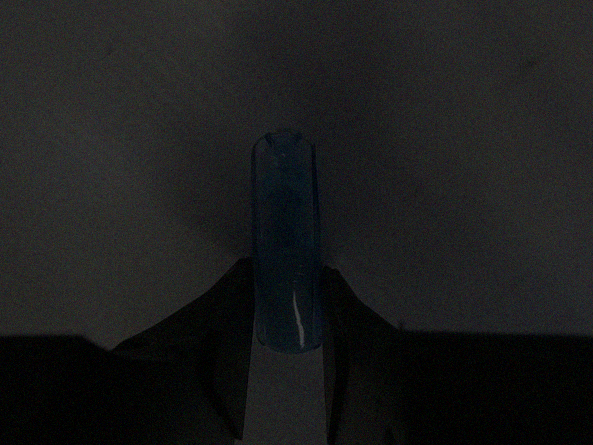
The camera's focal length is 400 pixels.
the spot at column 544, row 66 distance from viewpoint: 12.8 cm
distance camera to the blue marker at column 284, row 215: 14.0 cm
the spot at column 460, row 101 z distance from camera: 13.2 cm
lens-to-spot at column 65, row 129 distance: 13.2 cm
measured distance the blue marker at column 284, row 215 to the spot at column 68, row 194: 7.8 cm
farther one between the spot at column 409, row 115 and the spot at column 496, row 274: the spot at column 496, row 274
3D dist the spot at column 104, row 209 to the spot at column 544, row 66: 15.9 cm
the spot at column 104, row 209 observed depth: 14.5 cm
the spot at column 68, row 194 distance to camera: 14.2 cm
